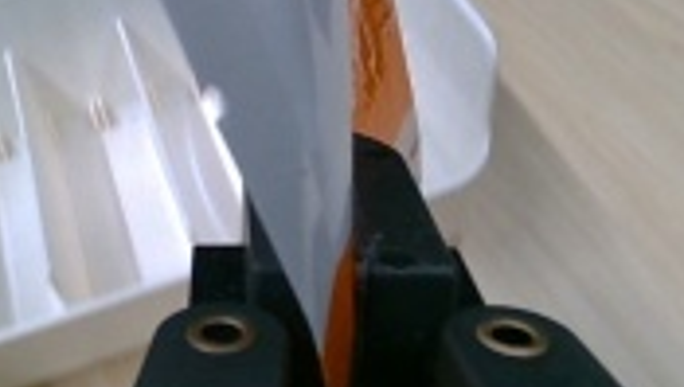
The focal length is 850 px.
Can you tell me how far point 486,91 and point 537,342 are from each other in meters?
0.25

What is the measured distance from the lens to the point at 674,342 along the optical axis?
33.0cm

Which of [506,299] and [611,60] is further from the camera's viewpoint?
[611,60]

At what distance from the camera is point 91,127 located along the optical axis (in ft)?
1.30

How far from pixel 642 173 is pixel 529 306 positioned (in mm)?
85

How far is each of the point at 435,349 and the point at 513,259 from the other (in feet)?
0.93

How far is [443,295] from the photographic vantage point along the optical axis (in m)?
0.08

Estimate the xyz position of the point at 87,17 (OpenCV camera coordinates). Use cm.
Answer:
(-11.1, -7.7, 35.7)

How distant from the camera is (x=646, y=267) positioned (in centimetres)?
35.0

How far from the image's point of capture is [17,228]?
368 millimetres

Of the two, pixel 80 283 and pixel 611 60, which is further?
pixel 611 60

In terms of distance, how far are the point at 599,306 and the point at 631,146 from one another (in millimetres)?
85

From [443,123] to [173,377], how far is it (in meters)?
0.30

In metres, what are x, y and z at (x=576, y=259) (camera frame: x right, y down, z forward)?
(0.091, 0.025, 0.352)

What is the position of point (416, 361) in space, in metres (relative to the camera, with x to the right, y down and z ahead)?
(0.006, 0.015, 0.081)

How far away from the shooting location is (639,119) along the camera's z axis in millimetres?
398

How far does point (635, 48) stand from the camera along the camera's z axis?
0.43 m

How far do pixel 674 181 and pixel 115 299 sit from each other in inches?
9.32

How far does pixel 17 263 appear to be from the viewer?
358mm

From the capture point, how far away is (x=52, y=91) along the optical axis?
37.8cm
